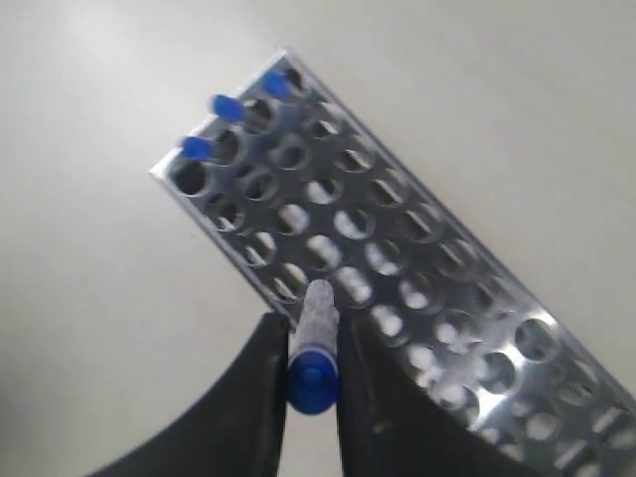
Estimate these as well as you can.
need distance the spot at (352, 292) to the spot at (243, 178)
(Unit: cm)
Approx. 8.8 centimeters
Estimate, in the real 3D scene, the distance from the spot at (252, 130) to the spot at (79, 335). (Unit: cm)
Approx. 20.8 centimeters
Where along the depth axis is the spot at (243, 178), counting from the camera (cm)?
Approx. 27.7 centimeters
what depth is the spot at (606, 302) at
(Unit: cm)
Approx. 33.3 centimeters
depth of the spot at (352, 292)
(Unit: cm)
Approx. 26.6 centimeters
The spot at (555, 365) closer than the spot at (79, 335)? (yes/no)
Yes
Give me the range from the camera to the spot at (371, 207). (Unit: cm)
Approx. 26.9 centimeters
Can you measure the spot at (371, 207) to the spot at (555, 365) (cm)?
Approx. 12.2 centimeters
